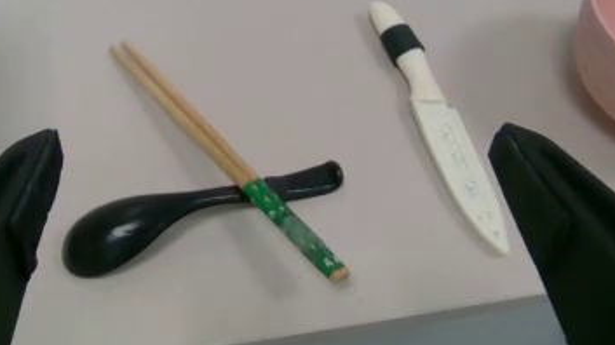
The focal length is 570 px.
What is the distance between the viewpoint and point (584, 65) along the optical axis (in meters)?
0.369

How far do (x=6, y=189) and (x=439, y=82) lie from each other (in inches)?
13.47

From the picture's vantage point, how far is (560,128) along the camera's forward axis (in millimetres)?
388

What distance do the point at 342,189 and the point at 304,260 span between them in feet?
0.178

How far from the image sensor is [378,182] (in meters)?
0.351

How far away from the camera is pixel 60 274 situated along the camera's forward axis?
29.7 centimetres

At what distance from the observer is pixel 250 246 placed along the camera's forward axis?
31.6cm

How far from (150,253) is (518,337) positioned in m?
0.296

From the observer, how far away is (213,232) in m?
0.319

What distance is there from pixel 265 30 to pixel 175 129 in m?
0.111

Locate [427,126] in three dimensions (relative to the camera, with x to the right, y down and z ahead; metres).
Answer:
(0.073, -0.029, 0.368)

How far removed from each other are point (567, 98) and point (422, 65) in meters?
0.100

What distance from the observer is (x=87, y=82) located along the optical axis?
1.253 ft

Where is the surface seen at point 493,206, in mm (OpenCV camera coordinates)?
(105, 20, 340)

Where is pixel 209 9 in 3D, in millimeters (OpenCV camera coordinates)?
(-76, -125, 434)

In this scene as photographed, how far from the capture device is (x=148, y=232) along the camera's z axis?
295mm

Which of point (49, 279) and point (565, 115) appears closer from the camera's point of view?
point (49, 279)

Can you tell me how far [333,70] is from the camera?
403mm

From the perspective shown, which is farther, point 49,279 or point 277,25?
point 277,25

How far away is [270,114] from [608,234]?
289 millimetres
